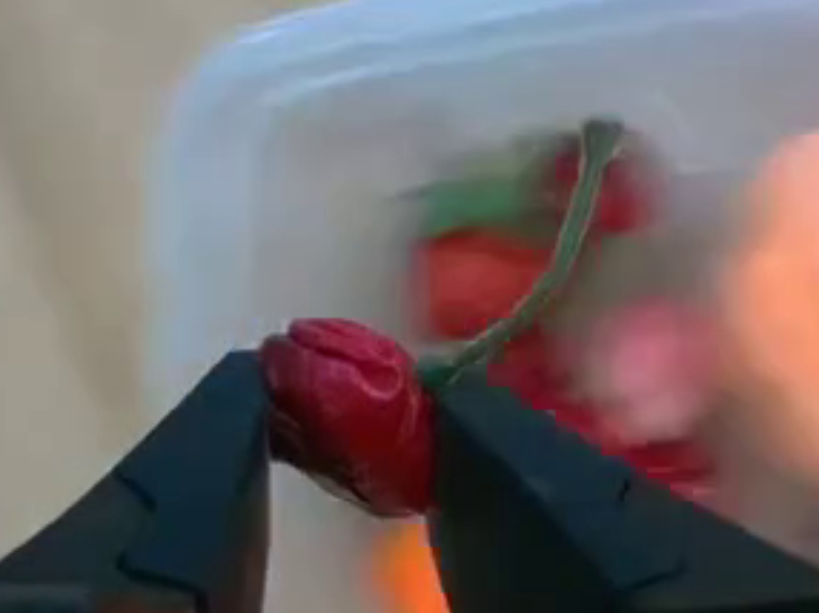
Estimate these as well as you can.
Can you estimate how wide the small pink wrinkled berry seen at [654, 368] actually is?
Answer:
I'd say 2.5cm.
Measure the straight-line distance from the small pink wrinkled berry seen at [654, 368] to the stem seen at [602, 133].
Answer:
approx 5.6cm
